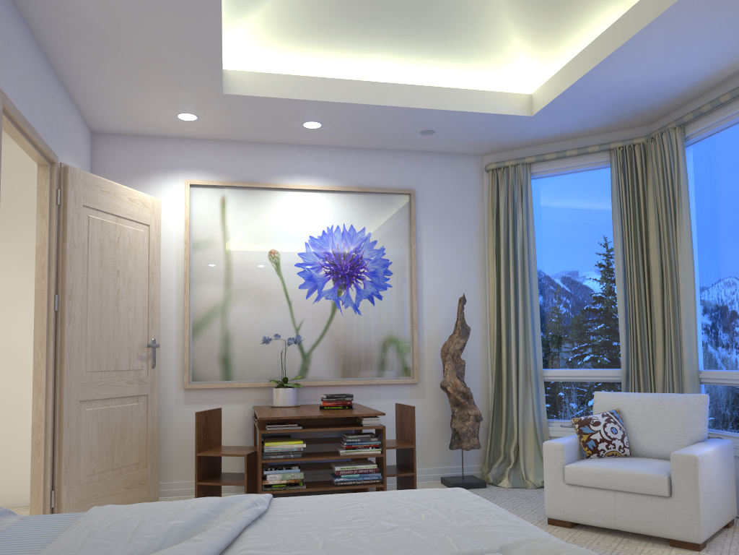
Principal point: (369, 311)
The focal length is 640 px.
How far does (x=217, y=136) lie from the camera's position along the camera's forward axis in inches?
178

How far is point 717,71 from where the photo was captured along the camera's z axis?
3591mm

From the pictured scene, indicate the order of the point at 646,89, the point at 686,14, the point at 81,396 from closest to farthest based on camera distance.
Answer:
1. the point at 686,14
2. the point at 81,396
3. the point at 646,89

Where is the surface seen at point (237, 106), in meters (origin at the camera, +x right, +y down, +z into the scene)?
(-0.82, -1.28, 3.99)

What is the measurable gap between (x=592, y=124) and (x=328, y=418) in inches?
105

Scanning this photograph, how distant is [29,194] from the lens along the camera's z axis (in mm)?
4287

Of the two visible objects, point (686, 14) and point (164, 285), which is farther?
point (164, 285)

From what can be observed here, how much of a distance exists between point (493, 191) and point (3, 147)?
3472 millimetres

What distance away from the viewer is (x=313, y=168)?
4.73 metres

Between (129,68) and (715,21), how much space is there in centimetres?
297

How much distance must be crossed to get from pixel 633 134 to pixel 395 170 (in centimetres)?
170

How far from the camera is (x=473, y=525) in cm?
157

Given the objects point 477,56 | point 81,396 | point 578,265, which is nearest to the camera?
point 81,396

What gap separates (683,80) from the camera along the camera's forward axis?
3699mm

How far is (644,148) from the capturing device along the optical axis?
14.3ft

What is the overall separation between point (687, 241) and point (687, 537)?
6.13 ft

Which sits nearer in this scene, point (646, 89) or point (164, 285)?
point (646, 89)

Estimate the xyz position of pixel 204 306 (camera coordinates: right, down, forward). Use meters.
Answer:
(-1.16, -0.04, 4.48)

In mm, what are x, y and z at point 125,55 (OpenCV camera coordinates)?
(-1255, -1321, 3294)

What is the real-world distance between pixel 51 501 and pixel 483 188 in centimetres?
363

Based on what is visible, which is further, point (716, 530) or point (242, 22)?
point (242, 22)

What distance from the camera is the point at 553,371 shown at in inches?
184

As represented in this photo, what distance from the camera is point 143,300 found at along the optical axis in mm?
4116
